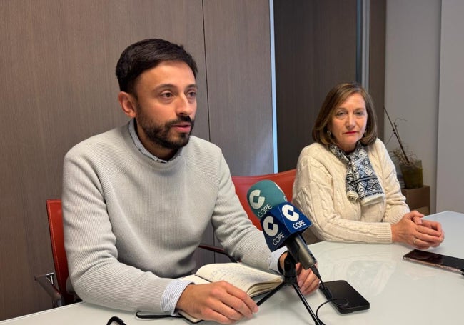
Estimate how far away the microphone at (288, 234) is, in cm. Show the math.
Edge pixels: (274, 182), (319, 279)
Physical size across the line of sight ≈ 23.6 cm
Size in pixels = √((319 − 274)² + (279 − 182)²) = 107 px
Focal length ≈ 400 px
Distance = focal length × physical size ÷ size in pixels = 400 × 23.6 ÷ 107 = 88.2 cm
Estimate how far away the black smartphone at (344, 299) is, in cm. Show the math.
Edge pixels: (320, 283), (369, 308)
Physical size across the line of sight ≈ 13.8 cm
Size in pixels = √((369 − 320)² + (308 − 283)²) = 55 px
Distance = focal length × physical size ÷ size in pixels = 400 × 13.8 ÷ 55 = 100.4 cm
